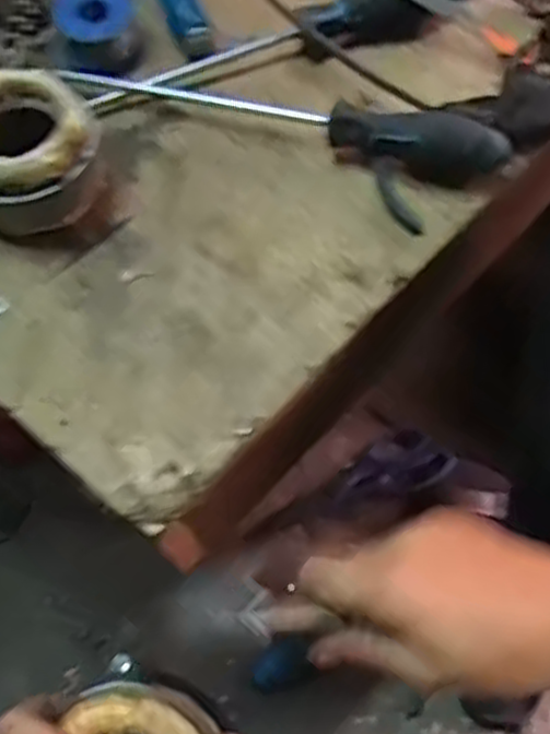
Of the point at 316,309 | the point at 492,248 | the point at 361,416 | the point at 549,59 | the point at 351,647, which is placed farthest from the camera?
the point at 361,416

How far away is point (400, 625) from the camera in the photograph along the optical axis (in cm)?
34.8

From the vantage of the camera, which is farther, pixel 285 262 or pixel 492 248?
pixel 492 248

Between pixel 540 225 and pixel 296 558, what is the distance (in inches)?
14.28

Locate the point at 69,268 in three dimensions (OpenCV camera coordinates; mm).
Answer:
(-127, -61, 539)

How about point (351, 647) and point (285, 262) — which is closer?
point (351, 647)

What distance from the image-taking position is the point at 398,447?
81.4 cm

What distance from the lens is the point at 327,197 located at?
0.556 m

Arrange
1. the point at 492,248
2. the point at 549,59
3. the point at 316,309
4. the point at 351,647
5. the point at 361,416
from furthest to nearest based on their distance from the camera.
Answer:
the point at 361,416
the point at 492,248
the point at 549,59
the point at 316,309
the point at 351,647

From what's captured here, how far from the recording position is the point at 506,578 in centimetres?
34.8

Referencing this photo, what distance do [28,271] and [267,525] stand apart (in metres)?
0.362

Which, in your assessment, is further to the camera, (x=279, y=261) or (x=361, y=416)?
(x=361, y=416)

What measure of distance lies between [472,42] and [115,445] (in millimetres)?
358

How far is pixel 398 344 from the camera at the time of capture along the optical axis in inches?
31.93

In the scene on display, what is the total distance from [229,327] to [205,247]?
0.062 m

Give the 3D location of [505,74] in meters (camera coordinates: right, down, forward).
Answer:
(0.154, -0.194, 0.582)

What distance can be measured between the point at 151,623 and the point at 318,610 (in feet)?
1.428

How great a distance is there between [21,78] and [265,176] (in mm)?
157

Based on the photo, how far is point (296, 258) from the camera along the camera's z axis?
0.538 meters

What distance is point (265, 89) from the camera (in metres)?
0.609

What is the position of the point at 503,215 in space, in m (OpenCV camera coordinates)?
(0.193, -0.127, 0.729)

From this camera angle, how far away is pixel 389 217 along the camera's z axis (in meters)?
0.543

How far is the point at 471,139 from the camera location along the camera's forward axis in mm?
532
